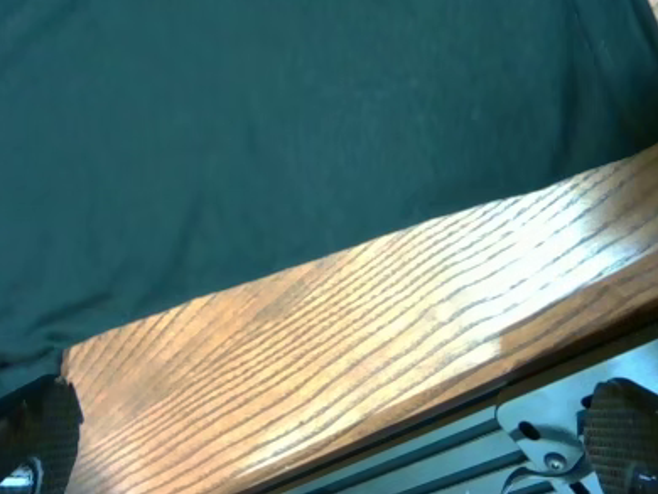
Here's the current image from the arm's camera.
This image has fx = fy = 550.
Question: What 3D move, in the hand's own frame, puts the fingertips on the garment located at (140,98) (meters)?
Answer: left: 0.099, then up: 0.005, then forward: 0.203

